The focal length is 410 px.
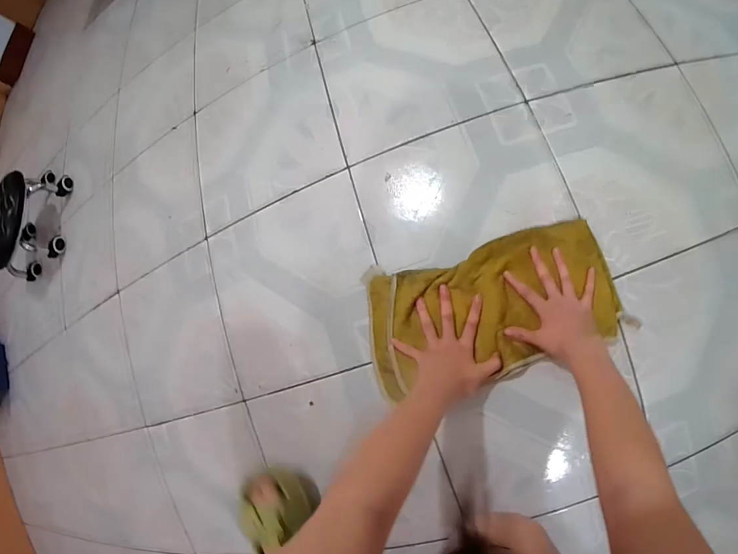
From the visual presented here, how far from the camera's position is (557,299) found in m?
0.497

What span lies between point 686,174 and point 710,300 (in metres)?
0.201

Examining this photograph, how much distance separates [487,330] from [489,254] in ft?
0.340

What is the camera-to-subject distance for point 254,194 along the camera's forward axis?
0.690 m

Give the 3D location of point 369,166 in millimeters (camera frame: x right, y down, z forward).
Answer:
(-2, -172, 624)

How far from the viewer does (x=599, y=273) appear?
485 millimetres

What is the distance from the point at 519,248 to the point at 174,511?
86.8cm

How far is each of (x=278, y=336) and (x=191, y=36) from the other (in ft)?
2.608

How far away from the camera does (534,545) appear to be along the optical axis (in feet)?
0.841

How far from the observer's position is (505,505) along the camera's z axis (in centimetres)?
49.3

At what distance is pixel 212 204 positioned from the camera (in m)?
0.723

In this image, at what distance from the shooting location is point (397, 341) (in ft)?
1.861

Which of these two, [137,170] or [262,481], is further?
[137,170]

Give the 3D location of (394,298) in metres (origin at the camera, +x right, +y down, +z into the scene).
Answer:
(0.036, 0.030, 0.573)

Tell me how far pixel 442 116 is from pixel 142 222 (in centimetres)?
65.6

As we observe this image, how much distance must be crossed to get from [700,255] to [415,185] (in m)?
0.450

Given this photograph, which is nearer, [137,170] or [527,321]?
[527,321]

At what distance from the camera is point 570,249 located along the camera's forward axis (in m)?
0.503

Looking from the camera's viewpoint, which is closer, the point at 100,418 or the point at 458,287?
the point at 458,287

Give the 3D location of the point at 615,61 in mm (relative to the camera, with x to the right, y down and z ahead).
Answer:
(397, -372, 521)

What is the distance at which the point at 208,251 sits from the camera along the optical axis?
71.5 cm
